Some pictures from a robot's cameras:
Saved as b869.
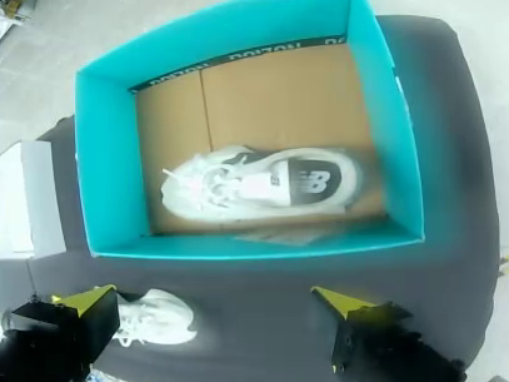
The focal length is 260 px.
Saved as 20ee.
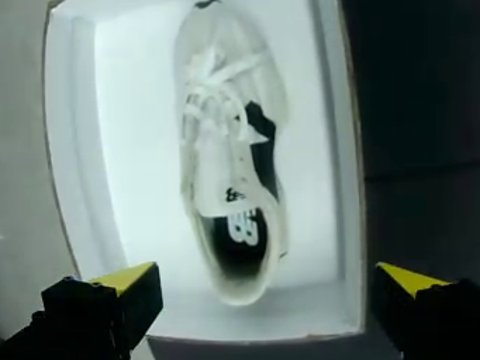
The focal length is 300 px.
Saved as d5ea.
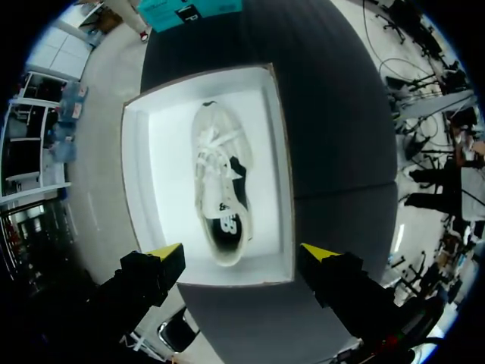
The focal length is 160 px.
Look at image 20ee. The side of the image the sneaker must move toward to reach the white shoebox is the left.
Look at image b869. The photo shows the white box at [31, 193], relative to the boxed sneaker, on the left.
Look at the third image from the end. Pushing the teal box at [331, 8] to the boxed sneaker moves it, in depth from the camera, farther
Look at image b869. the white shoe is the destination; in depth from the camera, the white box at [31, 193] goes closer
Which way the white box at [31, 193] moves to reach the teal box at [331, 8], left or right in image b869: right.
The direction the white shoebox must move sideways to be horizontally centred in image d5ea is right.
